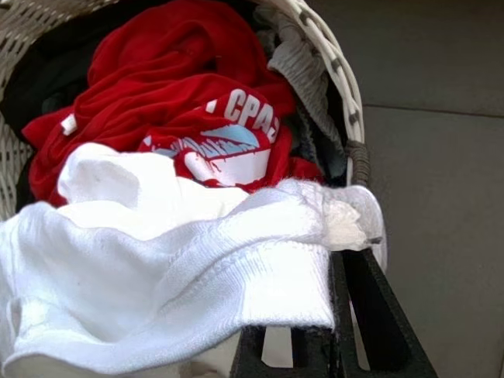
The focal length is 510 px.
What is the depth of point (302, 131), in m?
0.43
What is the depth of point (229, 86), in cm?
40.8
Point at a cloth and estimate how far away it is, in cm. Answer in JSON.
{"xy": [185, 98], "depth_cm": 39.7}
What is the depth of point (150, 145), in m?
0.40
